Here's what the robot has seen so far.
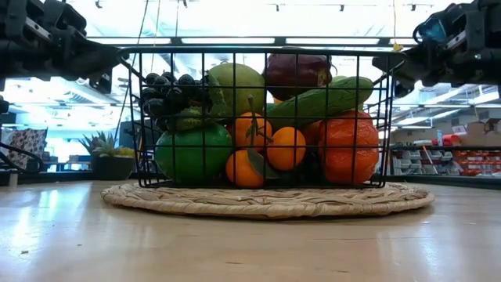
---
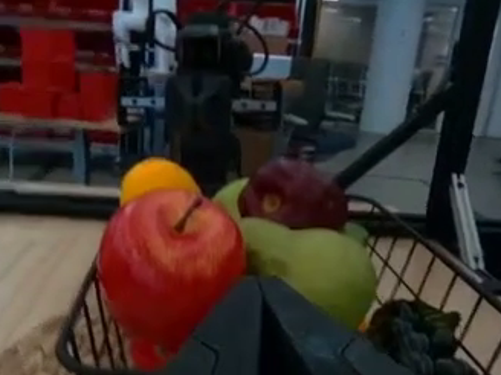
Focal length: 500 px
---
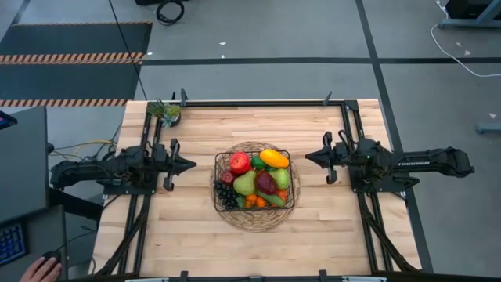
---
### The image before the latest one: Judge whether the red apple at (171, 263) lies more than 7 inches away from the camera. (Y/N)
Y.

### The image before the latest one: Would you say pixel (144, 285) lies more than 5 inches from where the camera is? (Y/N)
Y.

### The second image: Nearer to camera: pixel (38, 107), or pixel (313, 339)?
That's pixel (313, 339).

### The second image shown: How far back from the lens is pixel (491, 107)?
222.0 inches, roughly.

